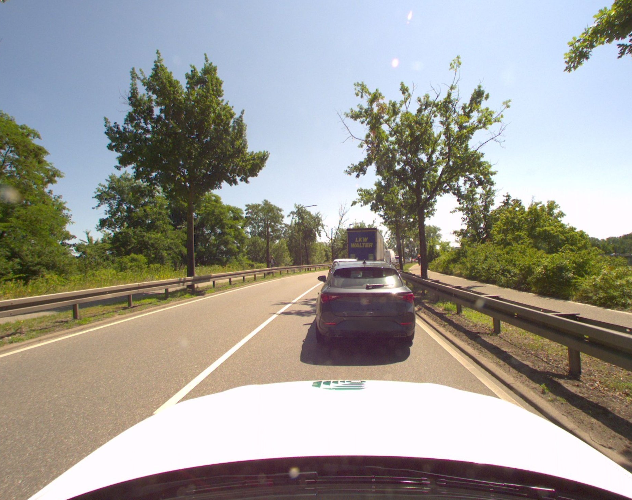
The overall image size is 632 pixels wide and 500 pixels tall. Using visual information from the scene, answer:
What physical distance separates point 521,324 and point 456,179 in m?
11.3

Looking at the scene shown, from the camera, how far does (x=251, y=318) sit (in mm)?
8492

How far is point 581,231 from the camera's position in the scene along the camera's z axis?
16.6 meters

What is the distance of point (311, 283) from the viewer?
64.4ft

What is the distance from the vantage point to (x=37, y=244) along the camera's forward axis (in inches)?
997

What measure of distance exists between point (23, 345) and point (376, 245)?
24.1 meters

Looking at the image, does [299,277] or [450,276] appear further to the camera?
[299,277]

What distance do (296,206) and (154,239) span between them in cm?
1539

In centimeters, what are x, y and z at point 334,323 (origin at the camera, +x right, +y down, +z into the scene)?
(29, 107, 486)

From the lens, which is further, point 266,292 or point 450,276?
point 450,276

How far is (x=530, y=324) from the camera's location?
4.01 metres

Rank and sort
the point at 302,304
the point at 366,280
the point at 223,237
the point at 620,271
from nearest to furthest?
the point at 366,280, the point at 620,271, the point at 302,304, the point at 223,237

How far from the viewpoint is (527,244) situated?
15372mm

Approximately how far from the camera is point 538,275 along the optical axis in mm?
10345

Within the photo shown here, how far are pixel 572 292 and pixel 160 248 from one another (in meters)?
31.1

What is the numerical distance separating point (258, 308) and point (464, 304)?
604 centimetres

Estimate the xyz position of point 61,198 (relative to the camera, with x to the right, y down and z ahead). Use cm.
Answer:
(-2077, -419, 2840)

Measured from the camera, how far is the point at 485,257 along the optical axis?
15.7 metres

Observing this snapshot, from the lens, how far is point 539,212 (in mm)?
16820

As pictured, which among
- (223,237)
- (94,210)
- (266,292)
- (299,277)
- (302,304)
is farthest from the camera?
(223,237)

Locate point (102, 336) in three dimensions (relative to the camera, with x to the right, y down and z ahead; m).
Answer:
(-4.23, 1.70, 6.81)

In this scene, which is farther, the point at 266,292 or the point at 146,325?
the point at 266,292

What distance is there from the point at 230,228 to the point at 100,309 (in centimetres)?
3582
